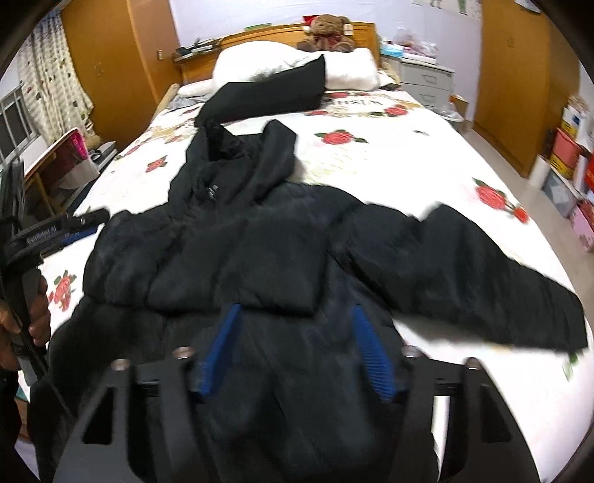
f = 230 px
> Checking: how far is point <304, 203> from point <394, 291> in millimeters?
171 mm
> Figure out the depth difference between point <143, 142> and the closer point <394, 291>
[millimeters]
672 mm
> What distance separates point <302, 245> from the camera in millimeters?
246 mm
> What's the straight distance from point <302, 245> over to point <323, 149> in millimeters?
355 mm
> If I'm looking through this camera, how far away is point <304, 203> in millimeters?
308 mm
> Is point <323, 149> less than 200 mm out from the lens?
Nope
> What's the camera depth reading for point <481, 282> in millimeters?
170 mm
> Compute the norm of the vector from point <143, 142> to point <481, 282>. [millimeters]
1314 mm
